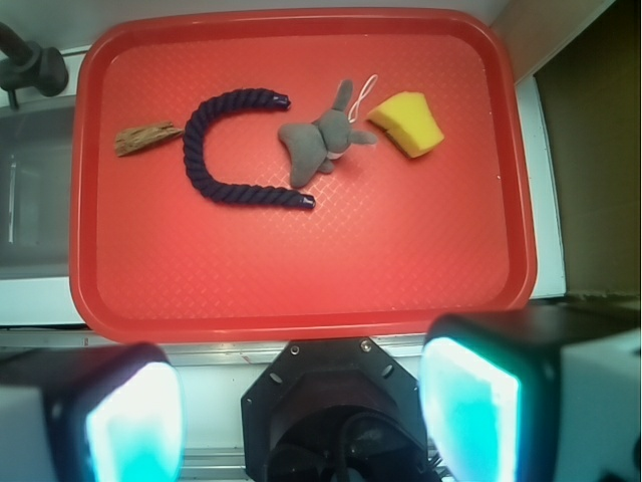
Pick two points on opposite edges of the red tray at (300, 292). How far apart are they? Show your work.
Physical size ≈ 40.7 cm
Edges: (72, 181), (524, 167)
Size in the image = √((524 - 72)² + (181 - 167)²) = 452 px
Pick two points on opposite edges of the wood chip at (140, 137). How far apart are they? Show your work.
Physical size ≈ 5.8 cm
Edges: (114, 146), (174, 126)
Size in the image = √((174 - 114)² + (146 - 126)²) = 63 px
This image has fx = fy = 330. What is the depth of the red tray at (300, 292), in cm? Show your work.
Depth = focal length · physical size / size in the image = 330 · 40.7 / 452 = 29.7 cm
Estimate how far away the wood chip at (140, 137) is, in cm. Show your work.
Depth = focal length · physical size / size in the image = 330 · 5.8 / 63 = 30.4 cm
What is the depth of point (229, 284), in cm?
28.9
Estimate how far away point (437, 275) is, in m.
0.291
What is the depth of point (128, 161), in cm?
29.8
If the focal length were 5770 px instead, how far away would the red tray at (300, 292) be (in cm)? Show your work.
Depth = focal length · physical size / size in the image = 5770 · 40.7 / 452 = 519.6 cm
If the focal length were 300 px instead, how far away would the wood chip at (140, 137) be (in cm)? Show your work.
Depth = focal length · physical size / size in the image = 300 · 5.8 / 63 = 27.6 cm
